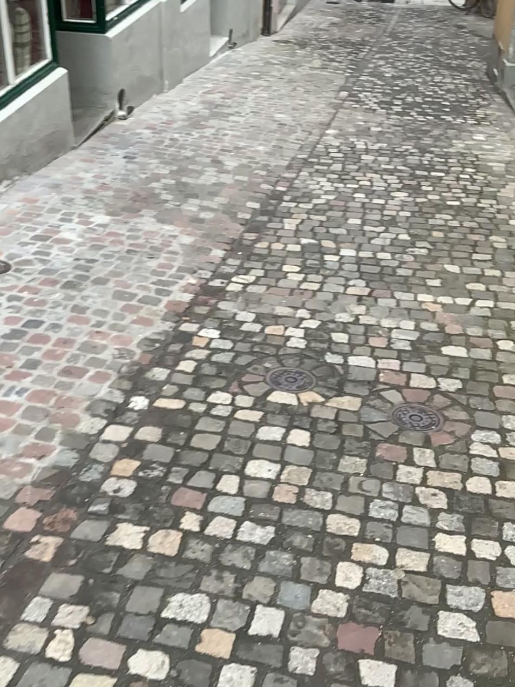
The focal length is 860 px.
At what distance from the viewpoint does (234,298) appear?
12.6 feet

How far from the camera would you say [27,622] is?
2084 mm

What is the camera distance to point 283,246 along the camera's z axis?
4.45 metres

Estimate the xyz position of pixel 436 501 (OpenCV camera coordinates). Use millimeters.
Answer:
(531, 466, 2583)

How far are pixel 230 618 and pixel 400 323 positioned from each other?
1837 millimetres

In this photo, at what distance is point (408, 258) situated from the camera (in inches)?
172

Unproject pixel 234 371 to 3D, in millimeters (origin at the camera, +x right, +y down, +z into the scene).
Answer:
(-86, 105, 3240)

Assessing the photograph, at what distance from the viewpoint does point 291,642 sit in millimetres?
2076

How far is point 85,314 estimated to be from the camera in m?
3.57

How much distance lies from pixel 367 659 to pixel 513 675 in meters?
0.33

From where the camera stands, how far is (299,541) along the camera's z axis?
240cm

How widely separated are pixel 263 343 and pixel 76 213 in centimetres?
168

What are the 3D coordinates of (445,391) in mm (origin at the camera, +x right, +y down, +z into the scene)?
(683, 175, 3159)

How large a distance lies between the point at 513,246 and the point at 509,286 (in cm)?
56

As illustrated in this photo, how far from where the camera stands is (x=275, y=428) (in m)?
2.91

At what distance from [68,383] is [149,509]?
0.76 m

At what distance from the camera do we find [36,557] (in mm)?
2283
